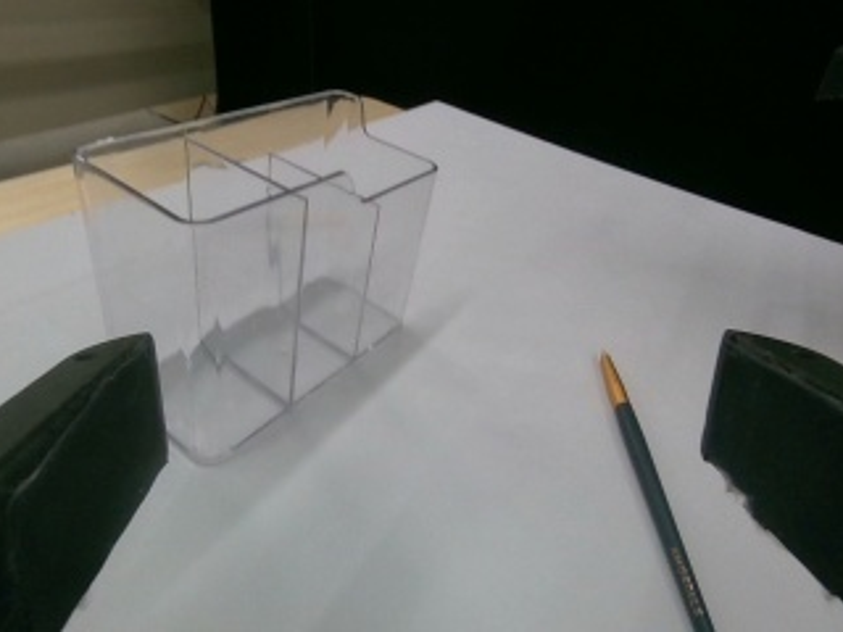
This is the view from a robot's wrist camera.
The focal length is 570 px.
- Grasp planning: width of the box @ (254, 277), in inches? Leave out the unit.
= 5.2
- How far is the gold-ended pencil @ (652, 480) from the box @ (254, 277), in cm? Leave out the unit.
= 17.2
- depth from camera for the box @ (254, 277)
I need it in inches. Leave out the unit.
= 6.9
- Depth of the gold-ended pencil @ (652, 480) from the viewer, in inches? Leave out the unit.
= 8.8
